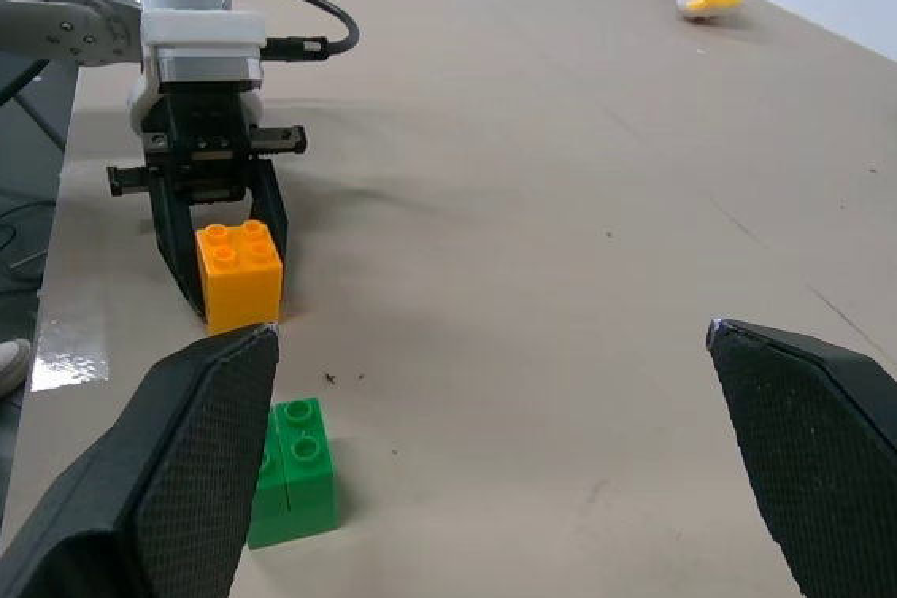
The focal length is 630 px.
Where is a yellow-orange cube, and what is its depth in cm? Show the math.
Position in the image: (240, 262)
Edges: (202, 280), (281, 269)
Apparent size = sqrt((281 - 202)**2 + (280 - 269)**2) = 80 px
Real size ~ 3.1 cm
Distance from the camera = focal length * real size / apparent size = 630 * 3.1 / 80 = 24.4 cm
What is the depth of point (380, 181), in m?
0.38
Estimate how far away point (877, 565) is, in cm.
6.5
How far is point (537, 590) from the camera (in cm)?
20.4
